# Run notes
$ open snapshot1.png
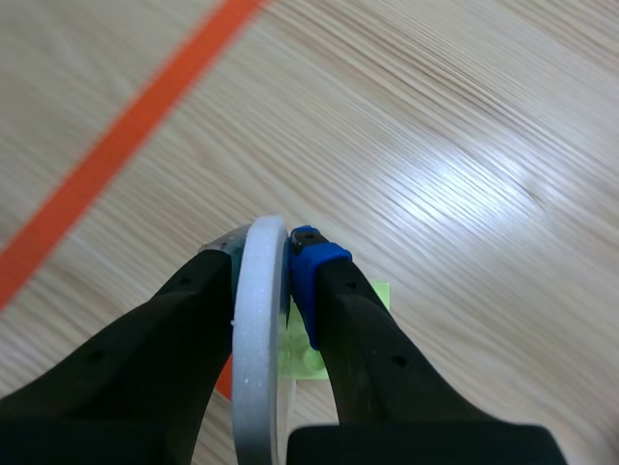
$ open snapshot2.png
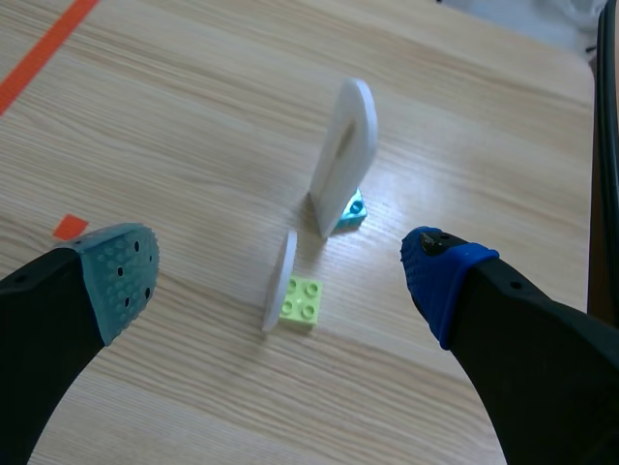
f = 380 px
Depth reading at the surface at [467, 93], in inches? around 16.1 in
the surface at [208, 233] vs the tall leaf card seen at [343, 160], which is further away the surface at [208, 233]
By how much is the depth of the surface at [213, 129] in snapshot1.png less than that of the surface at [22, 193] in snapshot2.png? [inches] 4.0 in
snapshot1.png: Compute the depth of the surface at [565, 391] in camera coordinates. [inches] around 7.4 in
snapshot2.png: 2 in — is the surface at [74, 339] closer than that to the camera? no
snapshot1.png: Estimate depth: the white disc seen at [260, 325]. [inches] around 2.8 in
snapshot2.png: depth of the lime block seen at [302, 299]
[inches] around 11.6 in
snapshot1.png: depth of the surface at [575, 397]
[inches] around 7.4 in
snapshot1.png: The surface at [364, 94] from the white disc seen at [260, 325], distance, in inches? around 6.7 in
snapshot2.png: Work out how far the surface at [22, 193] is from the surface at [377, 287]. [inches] around 11.9 in
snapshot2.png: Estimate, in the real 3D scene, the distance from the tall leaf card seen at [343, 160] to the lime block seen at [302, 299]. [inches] around 4.5 in
